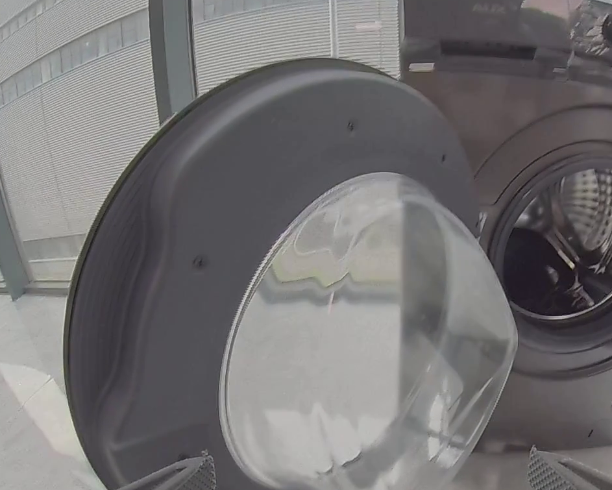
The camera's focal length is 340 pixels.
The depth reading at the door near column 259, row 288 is 19.6 cm.
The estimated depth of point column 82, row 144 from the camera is 135.6 cm.
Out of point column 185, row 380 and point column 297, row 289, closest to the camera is point column 185, row 380.
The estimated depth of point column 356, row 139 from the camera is 22.2 cm.
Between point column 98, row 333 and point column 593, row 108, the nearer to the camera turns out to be point column 98, row 333.
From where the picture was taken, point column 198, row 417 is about 18.3 cm away.
